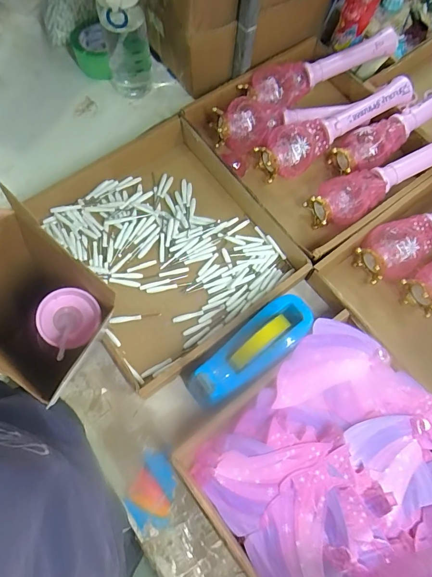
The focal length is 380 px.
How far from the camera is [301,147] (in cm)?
70.8

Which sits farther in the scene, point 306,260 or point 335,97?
point 335,97

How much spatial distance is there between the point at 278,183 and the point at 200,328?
0.334 meters

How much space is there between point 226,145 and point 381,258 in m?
0.360

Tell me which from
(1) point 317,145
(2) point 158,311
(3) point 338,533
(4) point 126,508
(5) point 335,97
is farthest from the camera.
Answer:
(5) point 335,97

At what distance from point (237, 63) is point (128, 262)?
486 mm

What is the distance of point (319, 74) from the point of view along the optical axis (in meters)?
0.805

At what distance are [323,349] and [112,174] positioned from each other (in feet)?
1.594

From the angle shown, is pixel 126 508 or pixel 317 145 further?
pixel 317 145

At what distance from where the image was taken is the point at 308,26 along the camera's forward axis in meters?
0.854

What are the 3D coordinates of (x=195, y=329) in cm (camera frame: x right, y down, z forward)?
(-3.5, 6.7, 63.2)

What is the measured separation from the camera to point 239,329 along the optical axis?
1.887 feet

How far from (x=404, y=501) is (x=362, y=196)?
478mm

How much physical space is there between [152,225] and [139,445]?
372 millimetres

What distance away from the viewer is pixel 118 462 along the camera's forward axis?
55.6 centimetres

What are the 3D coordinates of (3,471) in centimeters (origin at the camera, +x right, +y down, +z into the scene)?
(-14.4, 12.3, 25.7)

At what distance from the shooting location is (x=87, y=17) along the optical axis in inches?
33.47

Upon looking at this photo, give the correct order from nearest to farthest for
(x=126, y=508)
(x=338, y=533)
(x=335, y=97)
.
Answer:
(x=338, y=533), (x=126, y=508), (x=335, y=97)

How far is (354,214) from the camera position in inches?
26.74

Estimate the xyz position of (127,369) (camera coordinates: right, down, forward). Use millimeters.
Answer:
(-135, 124, 580)

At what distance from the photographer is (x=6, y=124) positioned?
30.65 inches

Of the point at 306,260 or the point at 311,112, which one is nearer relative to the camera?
the point at 306,260

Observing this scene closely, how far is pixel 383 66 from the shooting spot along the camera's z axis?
881 millimetres
